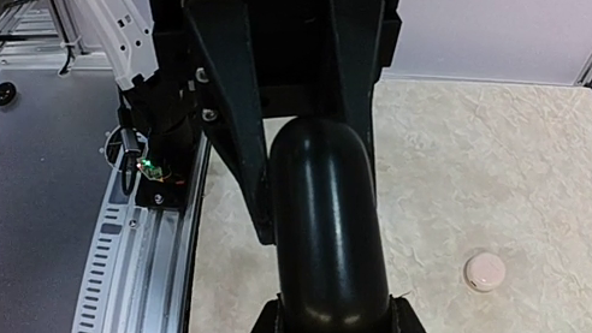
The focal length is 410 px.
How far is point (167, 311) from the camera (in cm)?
39.3
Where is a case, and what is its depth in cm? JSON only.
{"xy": [329, 239], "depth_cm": 8.0}
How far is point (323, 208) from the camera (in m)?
0.083
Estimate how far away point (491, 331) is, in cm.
40.4
